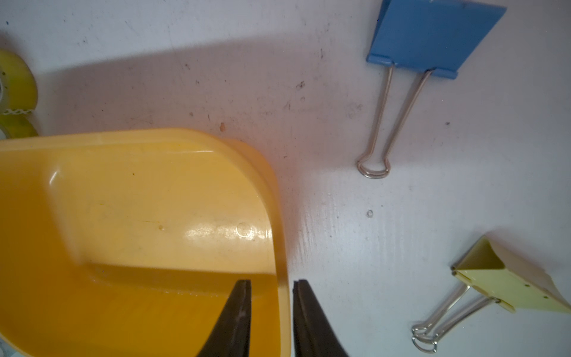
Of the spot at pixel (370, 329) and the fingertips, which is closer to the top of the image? The fingertips are nearer the top of the image than the spot at pixel (370, 329).
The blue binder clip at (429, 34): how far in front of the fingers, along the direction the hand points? The blue binder clip at (429, 34) is 6.6 centimeters ahead.
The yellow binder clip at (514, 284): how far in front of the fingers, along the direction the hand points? The yellow binder clip at (514, 284) is 2.5 centimeters ahead.
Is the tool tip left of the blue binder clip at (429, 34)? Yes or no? yes
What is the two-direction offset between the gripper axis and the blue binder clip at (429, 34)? The in-plane displacement from the gripper axis to the blue binder clip at (429, 34) amounts to 8.0 centimeters to the right and 10.5 centimeters up.
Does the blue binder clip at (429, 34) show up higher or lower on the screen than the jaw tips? In the photo, the blue binder clip at (429, 34) appears higher than the jaw tips.
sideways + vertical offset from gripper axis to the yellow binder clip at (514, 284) To center the yellow binder clip at (514, 284) on the tool axis, the gripper moves 15.2 centimeters to the right and 2.7 centimeters down.
